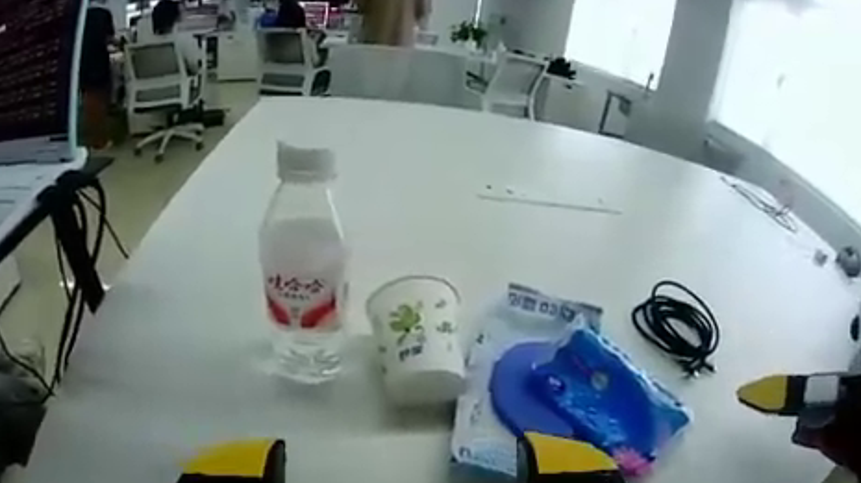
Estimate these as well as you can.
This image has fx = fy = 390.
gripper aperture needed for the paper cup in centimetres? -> 5.5
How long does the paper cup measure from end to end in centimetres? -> 9.1
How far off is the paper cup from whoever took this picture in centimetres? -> 26.8
